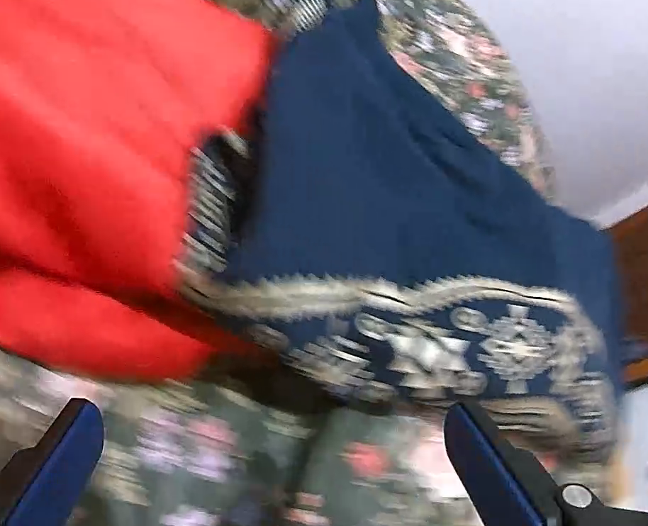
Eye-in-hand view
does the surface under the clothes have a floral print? Yes, it has a floral print.
depth of the folded red garment seen at (39, 146)
Roughly is fine. Tell me briefly. 11 centimeters or so.
How far does the camera sit from pixel (425, 41)? Roughly is fine. Tell me briefly. 47 centimeters.
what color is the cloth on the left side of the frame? bright red
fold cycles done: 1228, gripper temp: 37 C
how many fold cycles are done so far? 1228 fold cycles are done.
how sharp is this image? blurry, looks like motion blur
